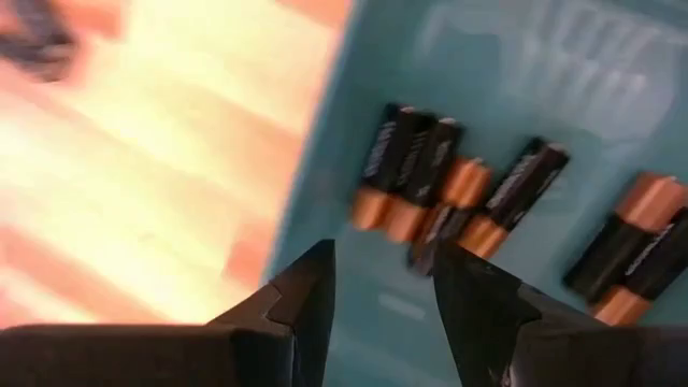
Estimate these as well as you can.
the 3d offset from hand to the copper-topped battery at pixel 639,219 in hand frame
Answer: Shift 84 mm right, 9 mm up and 6 mm forward.
